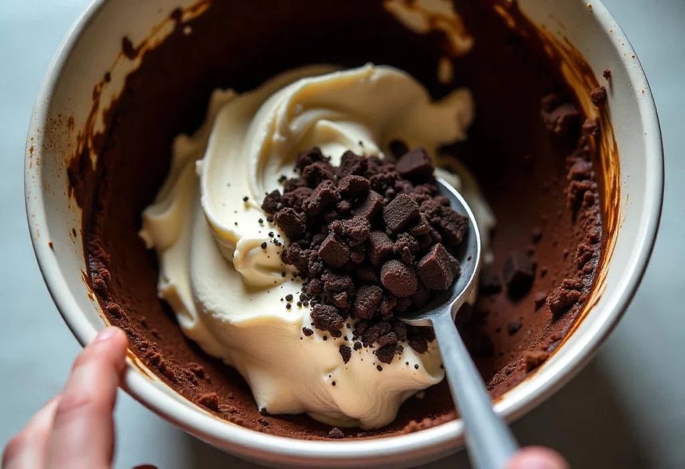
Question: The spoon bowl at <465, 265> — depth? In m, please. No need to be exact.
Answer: Depth: 0.32 metres.

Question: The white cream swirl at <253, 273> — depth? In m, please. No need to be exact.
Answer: Depth: 0.31 metres.

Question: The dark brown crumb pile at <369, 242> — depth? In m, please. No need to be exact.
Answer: Depth: 0.30 metres.

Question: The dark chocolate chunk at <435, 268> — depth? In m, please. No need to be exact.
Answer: Depth: 0.30 metres.

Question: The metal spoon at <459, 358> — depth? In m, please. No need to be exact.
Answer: Depth: 0.27 metres.

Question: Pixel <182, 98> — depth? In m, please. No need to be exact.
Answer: Depth: 0.35 metres.

